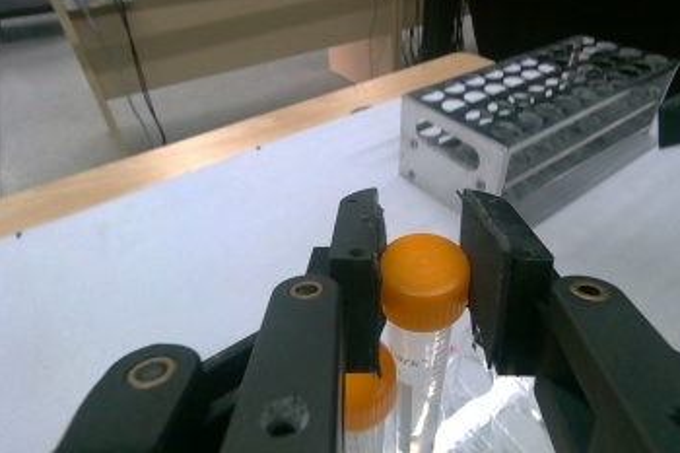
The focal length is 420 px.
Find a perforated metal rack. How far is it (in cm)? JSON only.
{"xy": [523, 129], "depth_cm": 28.4}
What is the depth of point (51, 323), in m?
0.255
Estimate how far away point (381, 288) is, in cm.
9.0
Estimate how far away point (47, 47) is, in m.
2.829
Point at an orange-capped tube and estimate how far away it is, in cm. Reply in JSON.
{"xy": [424, 265], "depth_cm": 9.1}
